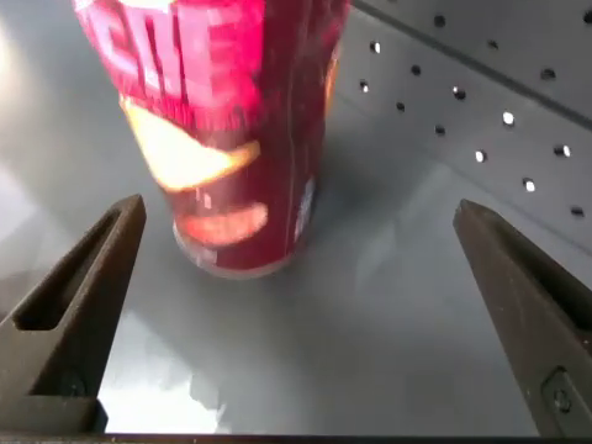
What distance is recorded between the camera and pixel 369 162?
0.762ft

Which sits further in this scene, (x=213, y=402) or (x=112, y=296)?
(x=213, y=402)

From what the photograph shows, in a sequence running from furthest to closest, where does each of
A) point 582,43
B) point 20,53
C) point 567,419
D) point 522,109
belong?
point 20,53 > point 522,109 > point 582,43 > point 567,419

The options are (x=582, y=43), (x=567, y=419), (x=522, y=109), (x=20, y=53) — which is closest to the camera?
(x=567, y=419)

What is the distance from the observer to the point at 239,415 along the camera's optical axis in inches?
6.42

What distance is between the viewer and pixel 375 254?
20.4 centimetres

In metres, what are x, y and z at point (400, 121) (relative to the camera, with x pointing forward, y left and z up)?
(0.243, -0.061, 0.060)

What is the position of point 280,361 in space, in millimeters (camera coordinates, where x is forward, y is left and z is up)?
(174, 7, -61)

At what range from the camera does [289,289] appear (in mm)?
193

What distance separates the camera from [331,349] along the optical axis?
0.588 feet

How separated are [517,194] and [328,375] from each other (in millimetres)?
139

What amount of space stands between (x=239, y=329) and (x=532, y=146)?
0.16 m

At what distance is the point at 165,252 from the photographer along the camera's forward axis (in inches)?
7.98

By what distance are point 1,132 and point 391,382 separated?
0.885 feet

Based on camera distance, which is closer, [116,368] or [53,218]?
[116,368]

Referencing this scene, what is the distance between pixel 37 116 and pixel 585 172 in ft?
1.02

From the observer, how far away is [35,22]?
30.2 cm

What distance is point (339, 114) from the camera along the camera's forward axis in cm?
25.4

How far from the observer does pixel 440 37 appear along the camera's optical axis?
0.638ft

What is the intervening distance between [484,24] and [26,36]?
312 mm

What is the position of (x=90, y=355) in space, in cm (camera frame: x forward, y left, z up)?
(8.3, 4.4, -2.8)

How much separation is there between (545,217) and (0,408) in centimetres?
23.8

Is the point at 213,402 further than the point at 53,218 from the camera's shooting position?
No
